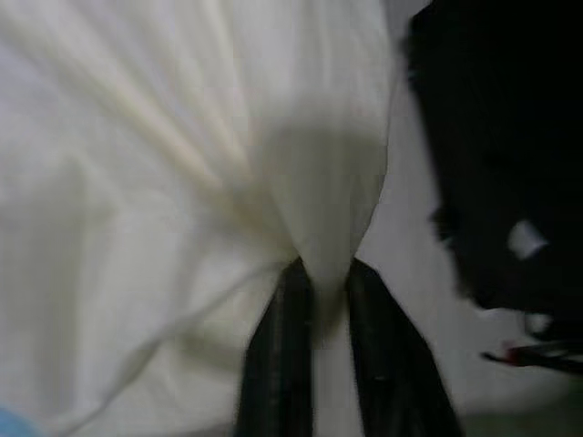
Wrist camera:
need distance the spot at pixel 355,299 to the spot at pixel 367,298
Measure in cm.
About 0.3cm.
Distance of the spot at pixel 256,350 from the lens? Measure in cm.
About 7.2cm.
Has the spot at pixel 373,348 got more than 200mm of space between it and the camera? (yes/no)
No.
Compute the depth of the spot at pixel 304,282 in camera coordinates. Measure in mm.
About 83mm.
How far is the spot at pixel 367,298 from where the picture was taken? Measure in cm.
About 8.2cm.
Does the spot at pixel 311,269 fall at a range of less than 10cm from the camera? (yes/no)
Yes.
